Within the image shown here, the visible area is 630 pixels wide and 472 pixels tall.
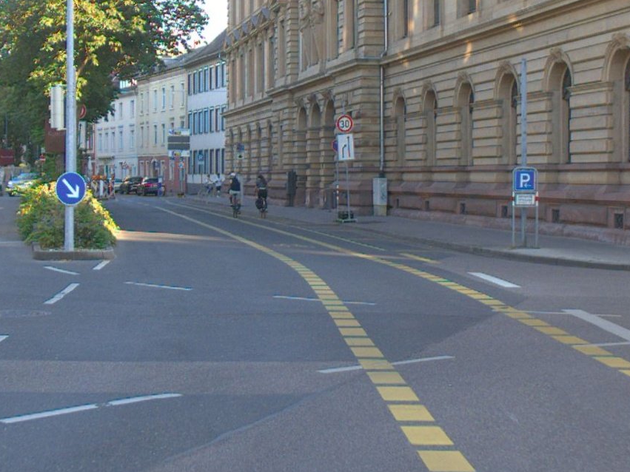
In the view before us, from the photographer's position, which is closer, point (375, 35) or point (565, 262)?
point (565, 262)

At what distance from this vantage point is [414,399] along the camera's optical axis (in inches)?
339

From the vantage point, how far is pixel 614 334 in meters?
12.3

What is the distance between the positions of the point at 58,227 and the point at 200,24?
13187 mm

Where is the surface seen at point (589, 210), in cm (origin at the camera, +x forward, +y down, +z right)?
(2898, -60, 658)

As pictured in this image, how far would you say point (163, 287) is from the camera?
17019 millimetres

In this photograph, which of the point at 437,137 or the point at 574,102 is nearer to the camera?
the point at 574,102

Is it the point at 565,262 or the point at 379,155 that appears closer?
the point at 565,262

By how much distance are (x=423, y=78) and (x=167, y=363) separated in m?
32.6

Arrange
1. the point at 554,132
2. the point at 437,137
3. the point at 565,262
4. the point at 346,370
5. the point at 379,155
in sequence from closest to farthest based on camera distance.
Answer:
the point at 346,370
the point at 565,262
the point at 554,132
the point at 437,137
the point at 379,155

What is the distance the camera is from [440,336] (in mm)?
12016

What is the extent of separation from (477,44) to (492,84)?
1.78 meters

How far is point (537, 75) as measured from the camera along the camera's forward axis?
32.4 meters

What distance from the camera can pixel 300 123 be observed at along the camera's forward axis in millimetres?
58607

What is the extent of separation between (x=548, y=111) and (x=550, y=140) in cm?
73

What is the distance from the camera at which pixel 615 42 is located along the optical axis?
90.7 feet

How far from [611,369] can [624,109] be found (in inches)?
764

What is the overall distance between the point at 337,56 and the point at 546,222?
2305 centimetres

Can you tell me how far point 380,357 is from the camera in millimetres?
10496

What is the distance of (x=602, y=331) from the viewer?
41.2 ft

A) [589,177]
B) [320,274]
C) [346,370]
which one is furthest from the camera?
[589,177]

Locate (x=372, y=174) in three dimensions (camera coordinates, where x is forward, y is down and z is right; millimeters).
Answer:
(46162, -2245, 2199)

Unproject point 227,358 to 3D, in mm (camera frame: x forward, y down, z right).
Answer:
(10301, 1001, -751)
